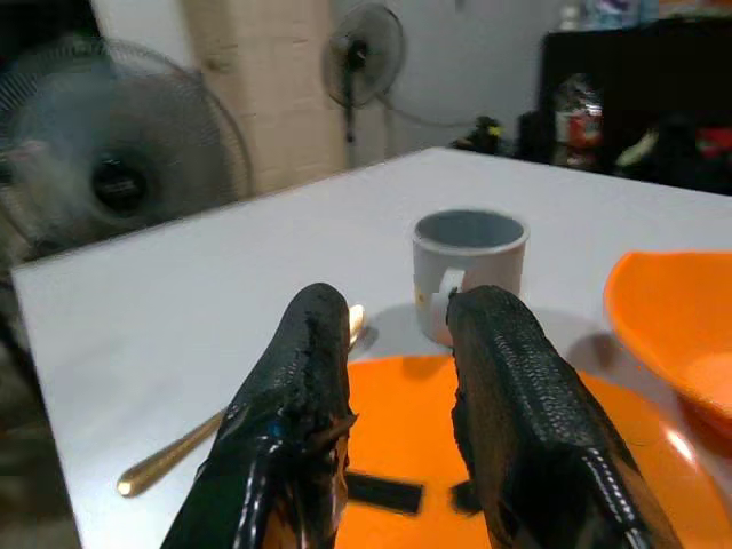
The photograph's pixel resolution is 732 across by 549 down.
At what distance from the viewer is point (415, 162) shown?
0.826m

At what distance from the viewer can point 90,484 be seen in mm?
263

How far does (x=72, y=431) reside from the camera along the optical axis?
302 mm

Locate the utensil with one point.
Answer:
(172, 455)

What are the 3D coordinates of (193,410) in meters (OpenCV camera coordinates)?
(-0.114, 0.093, 0.306)

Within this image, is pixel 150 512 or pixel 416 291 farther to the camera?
pixel 416 291

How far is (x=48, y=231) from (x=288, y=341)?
3.093 ft

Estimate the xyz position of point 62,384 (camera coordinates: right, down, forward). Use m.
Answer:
(-0.229, 0.087, 0.348)

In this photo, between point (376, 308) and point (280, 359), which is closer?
point (280, 359)

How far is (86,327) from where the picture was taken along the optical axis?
1.370ft

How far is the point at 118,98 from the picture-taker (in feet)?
2.642

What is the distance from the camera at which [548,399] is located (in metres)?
0.060

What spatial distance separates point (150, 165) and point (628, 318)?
802 millimetres

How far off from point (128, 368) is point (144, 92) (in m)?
0.636

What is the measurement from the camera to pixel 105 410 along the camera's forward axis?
0.318 meters

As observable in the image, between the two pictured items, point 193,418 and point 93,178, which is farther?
point 93,178

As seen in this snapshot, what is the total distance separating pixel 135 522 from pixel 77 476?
59 mm

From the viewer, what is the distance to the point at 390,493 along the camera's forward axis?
8.76 inches
